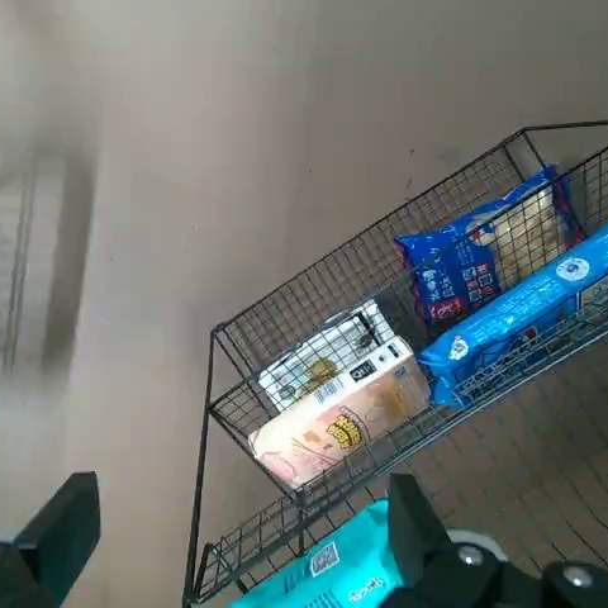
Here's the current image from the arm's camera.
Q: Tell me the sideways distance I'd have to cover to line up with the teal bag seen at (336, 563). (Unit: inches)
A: Lining my fingers up with the teal bag seen at (336, 563) takes a sideways move of 1.5 inches right.
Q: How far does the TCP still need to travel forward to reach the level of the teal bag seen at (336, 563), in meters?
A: Looking down the gripper's axis, the fingertips are behind the teal bag seen at (336, 563) by 0.066 meters.
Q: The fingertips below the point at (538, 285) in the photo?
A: Yes.
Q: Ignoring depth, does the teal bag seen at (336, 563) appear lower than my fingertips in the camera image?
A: Yes.
